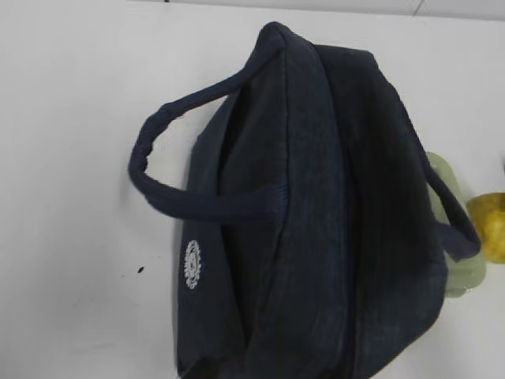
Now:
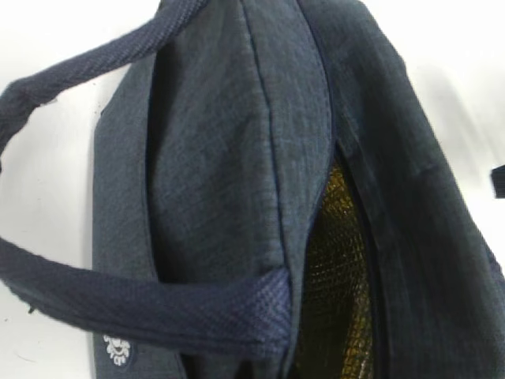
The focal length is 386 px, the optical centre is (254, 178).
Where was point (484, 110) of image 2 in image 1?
out of view
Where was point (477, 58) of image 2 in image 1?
out of view
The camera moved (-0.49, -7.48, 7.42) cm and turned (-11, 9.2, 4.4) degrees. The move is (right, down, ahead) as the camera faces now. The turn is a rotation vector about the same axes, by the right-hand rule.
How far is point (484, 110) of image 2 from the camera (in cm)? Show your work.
Same point in image 1: out of view, so can't triangulate
Depth: about 43.8 cm
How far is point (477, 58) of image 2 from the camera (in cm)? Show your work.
Same point in image 1: out of view, so can't triangulate
Depth: about 44.3 cm
